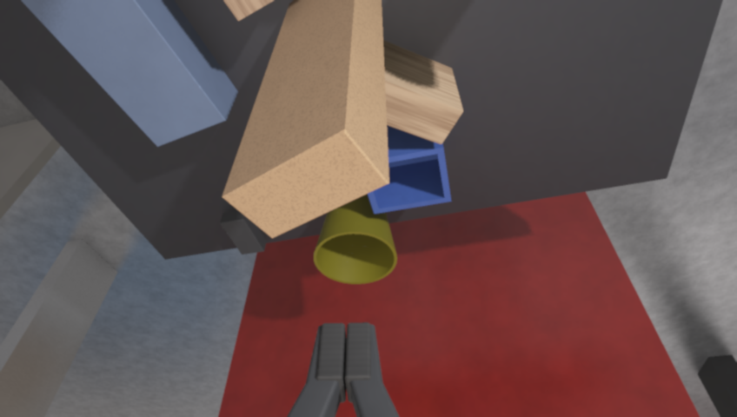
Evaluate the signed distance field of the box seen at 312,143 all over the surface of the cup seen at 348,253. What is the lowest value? 16.0 cm
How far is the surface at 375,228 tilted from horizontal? 81°
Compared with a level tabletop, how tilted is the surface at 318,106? 90°
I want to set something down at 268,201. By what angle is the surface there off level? 0°
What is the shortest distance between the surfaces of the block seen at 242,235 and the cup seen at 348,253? 9.6 cm
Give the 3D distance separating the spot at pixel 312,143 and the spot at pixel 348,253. 34.1 cm
